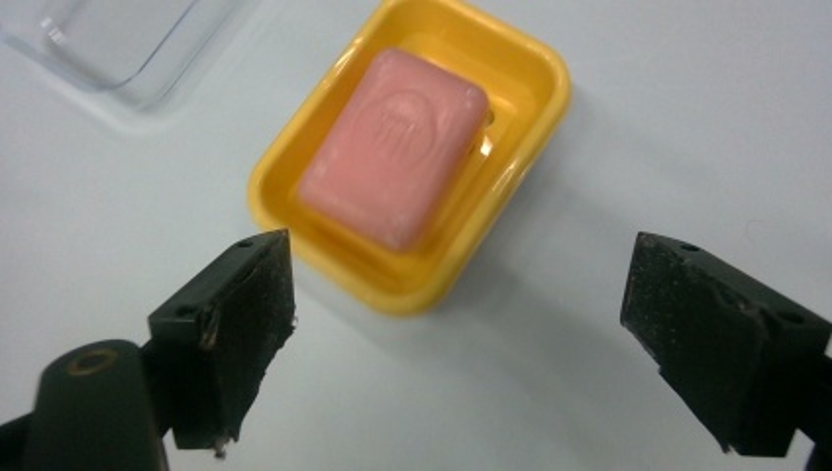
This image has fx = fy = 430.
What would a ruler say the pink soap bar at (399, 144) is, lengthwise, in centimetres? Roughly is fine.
approx. 7 centimetres
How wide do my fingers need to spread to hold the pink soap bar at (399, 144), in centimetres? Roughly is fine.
approx. 5 centimetres
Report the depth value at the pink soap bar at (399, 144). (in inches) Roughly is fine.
approx. 6 inches
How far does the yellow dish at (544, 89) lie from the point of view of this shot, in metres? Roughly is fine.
approx. 0.18 metres
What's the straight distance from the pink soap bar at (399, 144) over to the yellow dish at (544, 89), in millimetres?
approx. 67 millimetres
